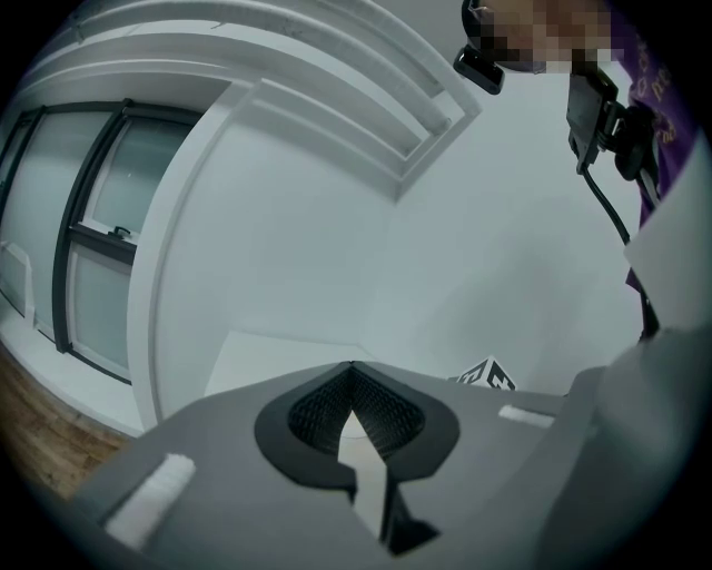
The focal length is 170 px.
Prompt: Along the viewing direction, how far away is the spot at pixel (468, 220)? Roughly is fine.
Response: About 514mm

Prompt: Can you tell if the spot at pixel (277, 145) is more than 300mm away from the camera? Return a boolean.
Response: True

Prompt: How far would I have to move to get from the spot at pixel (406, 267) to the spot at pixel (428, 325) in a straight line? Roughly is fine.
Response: About 274mm

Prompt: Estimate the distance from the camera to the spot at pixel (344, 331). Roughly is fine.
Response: About 795mm

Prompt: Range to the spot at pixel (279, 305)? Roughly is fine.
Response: About 637mm

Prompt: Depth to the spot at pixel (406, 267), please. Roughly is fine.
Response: About 718mm

